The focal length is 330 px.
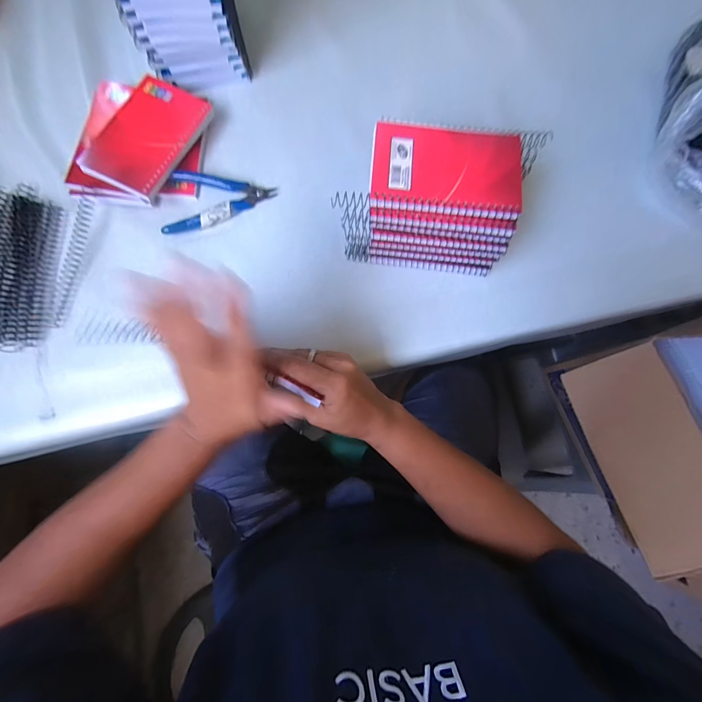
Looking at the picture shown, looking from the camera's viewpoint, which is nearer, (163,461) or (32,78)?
(163,461)

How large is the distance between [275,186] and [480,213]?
0.228 m

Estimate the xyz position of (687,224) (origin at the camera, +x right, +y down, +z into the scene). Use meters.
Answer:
(0.354, -0.133, 0.349)

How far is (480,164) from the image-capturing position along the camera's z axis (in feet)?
0.951

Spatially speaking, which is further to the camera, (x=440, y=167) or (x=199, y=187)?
(x=199, y=187)

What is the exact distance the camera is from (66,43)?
1.328 ft

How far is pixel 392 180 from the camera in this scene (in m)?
0.286

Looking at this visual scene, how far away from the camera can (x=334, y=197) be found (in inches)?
14.60

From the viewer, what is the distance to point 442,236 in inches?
12.12

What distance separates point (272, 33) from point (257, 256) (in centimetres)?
30.7

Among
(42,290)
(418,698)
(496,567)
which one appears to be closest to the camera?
(418,698)

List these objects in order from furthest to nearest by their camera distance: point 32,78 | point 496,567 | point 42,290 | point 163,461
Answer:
point 32,78 > point 42,290 > point 496,567 > point 163,461

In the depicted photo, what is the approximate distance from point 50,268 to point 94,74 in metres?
0.255

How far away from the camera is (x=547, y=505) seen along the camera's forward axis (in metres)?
1.125

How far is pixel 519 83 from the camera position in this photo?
1.350 ft

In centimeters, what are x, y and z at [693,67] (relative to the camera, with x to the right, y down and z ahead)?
(37.5, -31.1, 36.4)

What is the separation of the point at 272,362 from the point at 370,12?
1.629 ft

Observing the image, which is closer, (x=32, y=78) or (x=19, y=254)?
(x=19, y=254)

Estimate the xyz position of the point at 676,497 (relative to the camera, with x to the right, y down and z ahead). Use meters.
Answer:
(0.435, 0.197, 0.445)

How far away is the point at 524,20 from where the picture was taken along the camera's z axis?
0.427 metres

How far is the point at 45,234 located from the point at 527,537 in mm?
558

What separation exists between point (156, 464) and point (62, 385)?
16.3 cm

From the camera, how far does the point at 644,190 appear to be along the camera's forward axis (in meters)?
0.373
